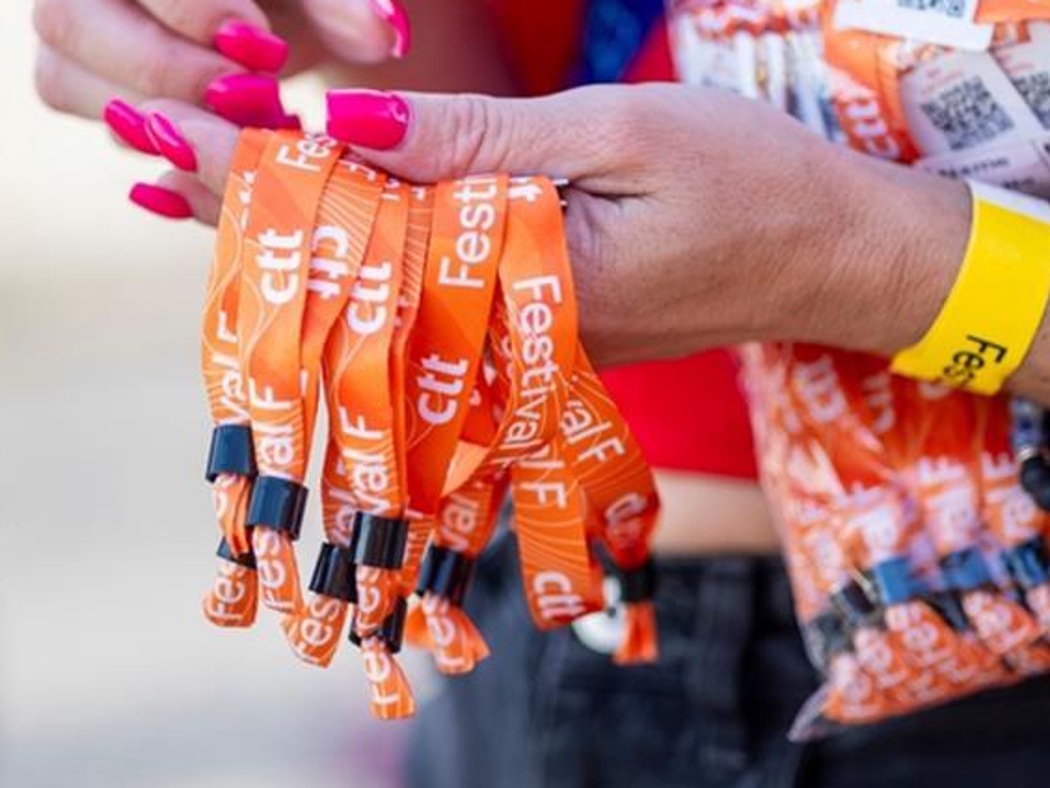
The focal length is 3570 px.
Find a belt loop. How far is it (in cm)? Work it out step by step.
Location: (719, 662)
Edge pixels: (717, 770), (725, 557)
Size in pixels = sqrt((725 - 717)**2 + (770 - 557)**2) = 213 px
Real size ~ 5.0 cm
Depth = focal length * real size / size in pixels = 3570 * 5.0 / 213 = 83.8 cm
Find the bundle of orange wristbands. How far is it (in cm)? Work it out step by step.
Location: (408, 414)
Edge pixels: (293, 133), (484, 656)
Size in pixels = sqrt((484 - 293)**2 + (656 - 133)**2) = 557 px
Real size ~ 11.2 cm
Depth = focal length * real size / size in pixels = 3570 * 11.2 / 557 = 71.8 cm
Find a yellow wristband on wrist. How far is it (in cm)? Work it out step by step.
Location: (989, 295)
Edge pixels: (952, 384), (1034, 200)
Size in pixels = sqrt((1034 - 952)**2 + (384 - 200)**2) = 201 px
Real size ~ 4.2 cm
Depth = focal length * real size / size in pixels = 3570 * 4.2 / 201 = 74.6 cm
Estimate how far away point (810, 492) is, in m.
0.791
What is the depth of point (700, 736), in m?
0.845
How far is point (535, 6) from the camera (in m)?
0.928
